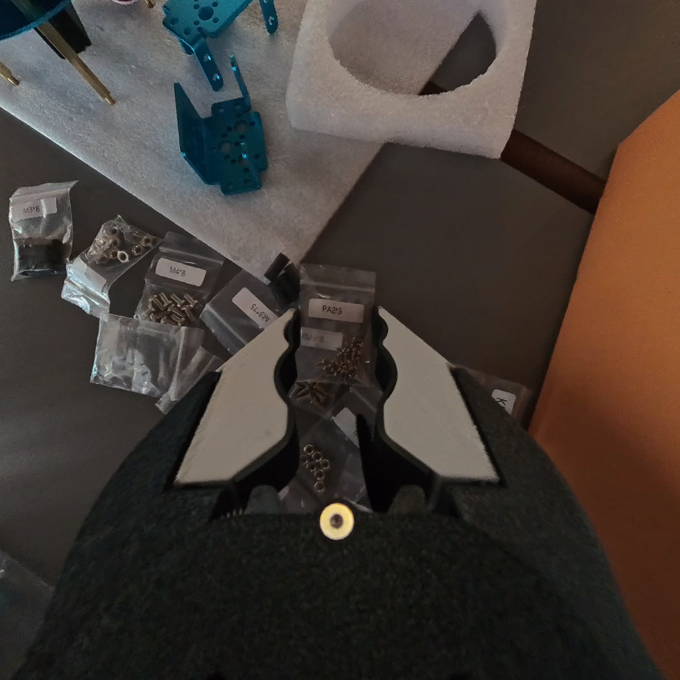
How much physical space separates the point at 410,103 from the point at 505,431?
16.1 centimetres

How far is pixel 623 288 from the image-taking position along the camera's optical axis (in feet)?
0.374

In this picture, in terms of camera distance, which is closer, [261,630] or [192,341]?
[261,630]

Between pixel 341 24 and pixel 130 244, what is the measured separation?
18.0 cm

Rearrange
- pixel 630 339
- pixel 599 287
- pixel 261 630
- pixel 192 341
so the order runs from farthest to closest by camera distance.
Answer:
pixel 192 341 → pixel 599 287 → pixel 630 339 → pixel 261 630

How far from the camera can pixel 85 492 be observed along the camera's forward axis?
154mm

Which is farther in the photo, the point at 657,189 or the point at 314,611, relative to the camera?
the point at 657,189

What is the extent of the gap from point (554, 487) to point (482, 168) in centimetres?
16.6

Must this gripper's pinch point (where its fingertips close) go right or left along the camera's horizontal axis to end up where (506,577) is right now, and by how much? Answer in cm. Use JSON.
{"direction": "right", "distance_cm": 2.7}

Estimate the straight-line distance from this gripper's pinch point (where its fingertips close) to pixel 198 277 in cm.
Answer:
8.2

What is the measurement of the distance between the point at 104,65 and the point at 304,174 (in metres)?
0.153

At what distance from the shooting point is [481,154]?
0.155 meters

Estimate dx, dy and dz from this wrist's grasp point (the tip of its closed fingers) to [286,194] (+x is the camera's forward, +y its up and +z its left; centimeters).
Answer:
(1.1, 6.8, 3.0)

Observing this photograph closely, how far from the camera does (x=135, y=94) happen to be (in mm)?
178

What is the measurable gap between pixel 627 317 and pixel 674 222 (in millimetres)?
36

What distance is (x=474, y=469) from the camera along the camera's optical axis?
0.064 m

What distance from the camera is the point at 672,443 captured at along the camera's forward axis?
0.077 metres

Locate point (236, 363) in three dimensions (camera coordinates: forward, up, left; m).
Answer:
(0.096, -0.008, 0.035)

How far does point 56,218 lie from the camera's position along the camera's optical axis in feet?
0.563

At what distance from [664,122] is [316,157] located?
162 mm

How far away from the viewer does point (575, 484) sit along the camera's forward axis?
0.336 ft

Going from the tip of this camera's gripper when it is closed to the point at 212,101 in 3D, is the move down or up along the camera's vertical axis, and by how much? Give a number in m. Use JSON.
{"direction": "up", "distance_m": 0.129}

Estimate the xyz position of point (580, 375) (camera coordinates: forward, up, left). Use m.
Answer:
(0.120, -0.015, -0.101)

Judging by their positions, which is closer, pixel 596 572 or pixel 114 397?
pixel 596 572

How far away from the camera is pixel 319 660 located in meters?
0.038

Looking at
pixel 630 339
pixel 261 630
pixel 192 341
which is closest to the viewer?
pixel 261 630

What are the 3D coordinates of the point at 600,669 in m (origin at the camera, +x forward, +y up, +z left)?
(0.037, -0.042, -0.034)
